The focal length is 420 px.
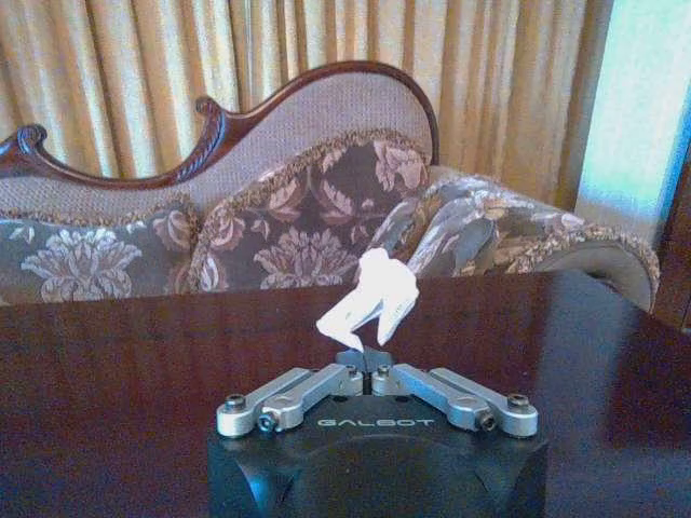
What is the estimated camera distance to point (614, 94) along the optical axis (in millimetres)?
1621

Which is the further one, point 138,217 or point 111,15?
point 111,15

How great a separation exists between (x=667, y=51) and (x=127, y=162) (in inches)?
83.75

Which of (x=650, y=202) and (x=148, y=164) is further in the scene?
(x=148, y=164)

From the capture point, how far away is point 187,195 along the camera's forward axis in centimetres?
134.0

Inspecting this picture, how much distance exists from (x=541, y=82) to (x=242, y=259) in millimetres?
1772

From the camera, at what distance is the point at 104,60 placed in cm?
175.1

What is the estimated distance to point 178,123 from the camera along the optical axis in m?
1.890

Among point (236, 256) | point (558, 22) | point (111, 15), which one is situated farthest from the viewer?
point (558, 22)

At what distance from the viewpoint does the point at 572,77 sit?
6.765 feet

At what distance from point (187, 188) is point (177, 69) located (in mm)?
697

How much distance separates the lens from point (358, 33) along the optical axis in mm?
1880

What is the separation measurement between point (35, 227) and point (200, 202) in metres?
0.468

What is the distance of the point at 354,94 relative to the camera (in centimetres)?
141.4

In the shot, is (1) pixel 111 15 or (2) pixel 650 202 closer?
(2) pixel 650 202

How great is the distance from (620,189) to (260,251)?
1.379 m

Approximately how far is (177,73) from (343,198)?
3.576 ft

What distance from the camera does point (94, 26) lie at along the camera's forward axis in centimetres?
170.2

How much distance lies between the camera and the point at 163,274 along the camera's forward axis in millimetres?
1275

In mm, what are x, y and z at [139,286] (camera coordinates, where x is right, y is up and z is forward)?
(-602, -76, 1256)

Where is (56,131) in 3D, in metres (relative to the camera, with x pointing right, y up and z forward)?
(-1.224, 0.560, 1.799)

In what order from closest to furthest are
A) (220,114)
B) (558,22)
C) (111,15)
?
(220,114) → (111,15) → (558,22)

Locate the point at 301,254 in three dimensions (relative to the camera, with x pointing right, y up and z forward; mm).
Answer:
(-117, 21, 1256)
